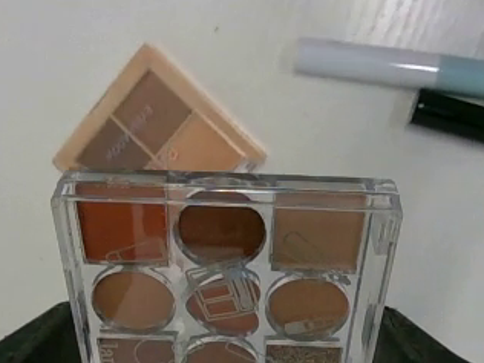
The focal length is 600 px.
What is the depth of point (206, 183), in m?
0.12
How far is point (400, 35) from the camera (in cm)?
23.3
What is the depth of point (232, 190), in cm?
11.9
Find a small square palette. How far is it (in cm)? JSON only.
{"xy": [227, 293], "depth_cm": 13.2}
